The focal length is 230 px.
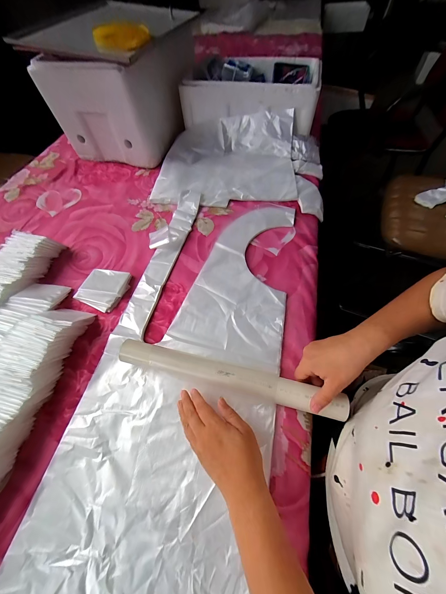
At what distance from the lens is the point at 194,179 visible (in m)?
0.62

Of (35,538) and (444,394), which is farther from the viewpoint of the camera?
(35,538)

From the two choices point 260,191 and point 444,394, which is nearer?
point 444,394

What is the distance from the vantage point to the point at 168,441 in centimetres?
33.8

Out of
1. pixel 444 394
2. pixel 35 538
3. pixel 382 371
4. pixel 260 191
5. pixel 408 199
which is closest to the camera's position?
pixel 444 394

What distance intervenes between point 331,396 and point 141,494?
290 mm

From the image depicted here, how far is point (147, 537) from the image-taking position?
0.28 meters

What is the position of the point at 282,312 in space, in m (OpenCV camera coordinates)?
(0.113, 0.029, 0.432)

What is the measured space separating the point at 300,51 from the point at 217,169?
5.342ft

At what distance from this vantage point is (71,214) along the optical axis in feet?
1.95

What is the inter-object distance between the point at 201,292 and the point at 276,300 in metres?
0.15

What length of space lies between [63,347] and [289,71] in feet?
3.37

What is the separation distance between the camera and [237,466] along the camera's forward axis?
0.859 ft

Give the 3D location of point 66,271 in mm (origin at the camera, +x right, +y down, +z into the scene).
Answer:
(-354, -58, 510)

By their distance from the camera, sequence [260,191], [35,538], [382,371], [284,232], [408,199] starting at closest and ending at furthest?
[35,538] < [382,371] < [284,232] < [260,191] < [408,199]

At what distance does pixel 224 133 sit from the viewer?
0.66m

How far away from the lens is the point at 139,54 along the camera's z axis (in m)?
0.52

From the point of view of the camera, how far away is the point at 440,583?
5.52 inches

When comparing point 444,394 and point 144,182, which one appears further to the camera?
point 144,182

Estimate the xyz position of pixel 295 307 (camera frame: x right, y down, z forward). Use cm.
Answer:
(14.2, 2.0, 44.6)

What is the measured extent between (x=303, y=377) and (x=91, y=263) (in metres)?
0.50

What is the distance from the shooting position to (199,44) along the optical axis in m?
1.17

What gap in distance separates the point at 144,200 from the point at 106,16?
622mm
